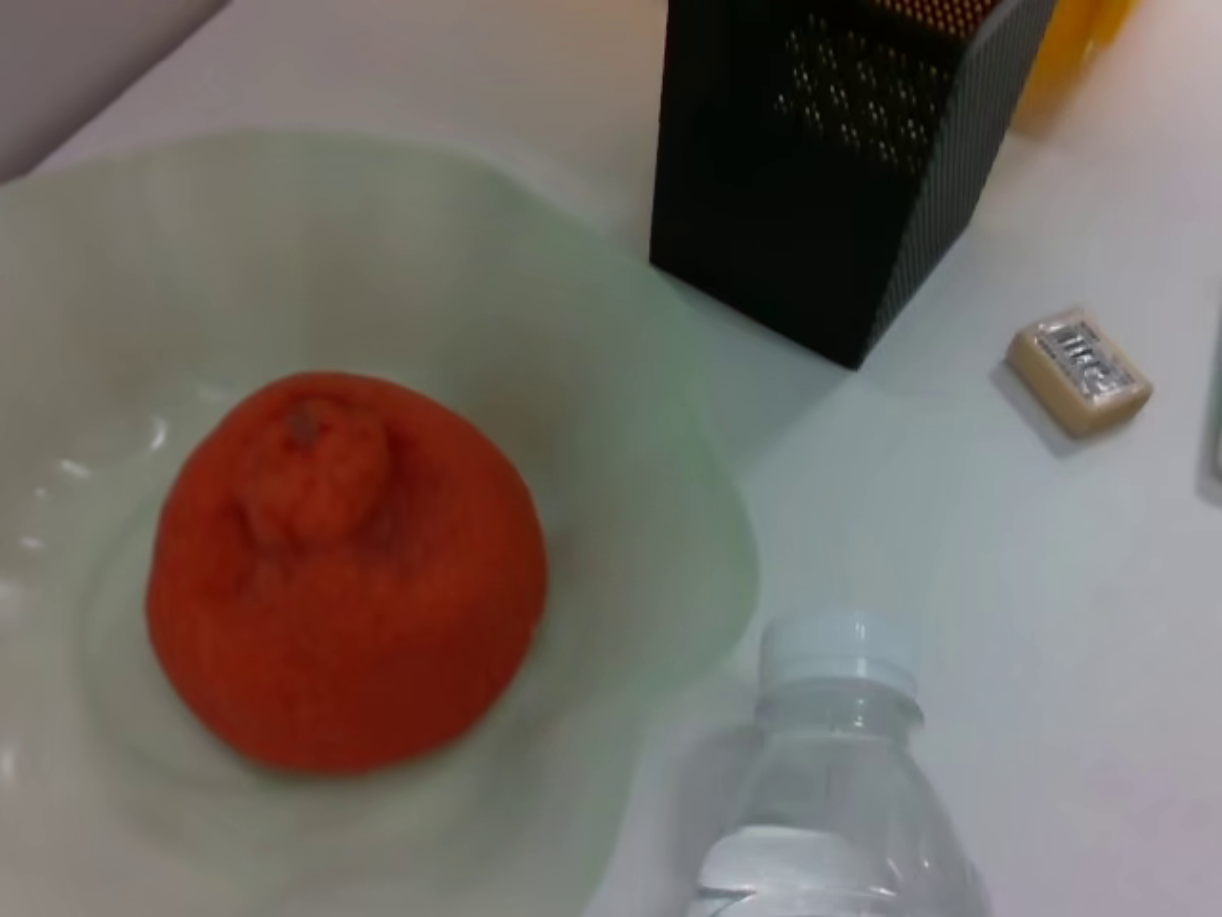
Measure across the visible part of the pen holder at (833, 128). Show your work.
Actual size ≈ 9.4 cm
Edges: (657, 161), (982, 186)
Size in the image = √((982 - 657)² + (186 - 161)²) = 326 px
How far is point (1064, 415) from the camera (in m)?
0.31
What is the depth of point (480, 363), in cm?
30.0
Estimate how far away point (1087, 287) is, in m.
0.34
